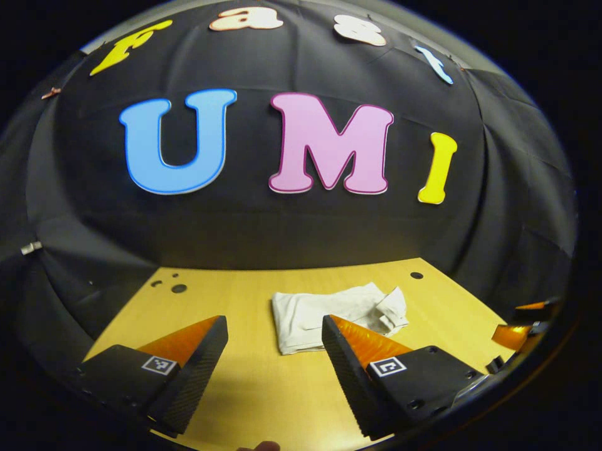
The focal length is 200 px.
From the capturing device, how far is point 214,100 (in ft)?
1.216

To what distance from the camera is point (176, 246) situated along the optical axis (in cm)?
57.6

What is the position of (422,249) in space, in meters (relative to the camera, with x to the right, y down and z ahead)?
(0.536, 0.114, 0.756)

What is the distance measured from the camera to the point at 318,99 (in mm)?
419

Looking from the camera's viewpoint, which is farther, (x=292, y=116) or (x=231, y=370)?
(x=292, y=116)

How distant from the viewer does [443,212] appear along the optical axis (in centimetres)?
66.9

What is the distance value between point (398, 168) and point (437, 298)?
0.509 metres

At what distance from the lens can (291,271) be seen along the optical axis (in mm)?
705

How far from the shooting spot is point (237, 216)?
543 mm

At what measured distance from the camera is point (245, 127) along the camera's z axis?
42.6cm

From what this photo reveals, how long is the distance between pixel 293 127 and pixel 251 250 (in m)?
0.435

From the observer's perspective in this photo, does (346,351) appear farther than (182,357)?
Yes

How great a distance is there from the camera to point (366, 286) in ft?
2.019

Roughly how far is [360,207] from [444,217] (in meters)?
0.432

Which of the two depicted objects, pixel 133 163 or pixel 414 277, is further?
pixel 414 277

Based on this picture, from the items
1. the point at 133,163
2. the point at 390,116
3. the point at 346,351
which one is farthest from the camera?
the point at 390,116

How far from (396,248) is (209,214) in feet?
2.222

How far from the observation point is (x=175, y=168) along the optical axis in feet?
1.390

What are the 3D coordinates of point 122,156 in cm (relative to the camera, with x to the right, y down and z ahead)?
(-48.8, -22.7, 36.1)

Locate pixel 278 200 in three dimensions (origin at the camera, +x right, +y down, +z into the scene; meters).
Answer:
(-0.060, -0.077, 0.540)

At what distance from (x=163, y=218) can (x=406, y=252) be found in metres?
0.898

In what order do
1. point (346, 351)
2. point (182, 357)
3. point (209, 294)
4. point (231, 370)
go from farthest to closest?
1. point (209, 294)
2. point (231, 370)
3. point (346, 351)
4. point (182, 357)

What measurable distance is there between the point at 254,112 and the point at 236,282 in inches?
22.87
